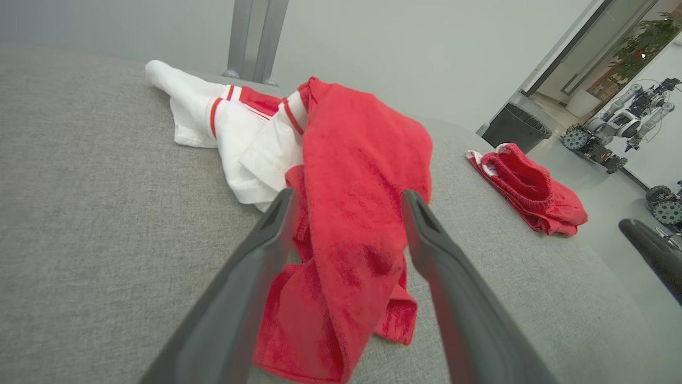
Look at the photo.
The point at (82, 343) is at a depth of four inches.
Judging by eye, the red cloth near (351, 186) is five inches from the camera.
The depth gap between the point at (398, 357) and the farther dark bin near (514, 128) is thirty-eight inches.
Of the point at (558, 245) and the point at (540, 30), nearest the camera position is the point at (558, 245).
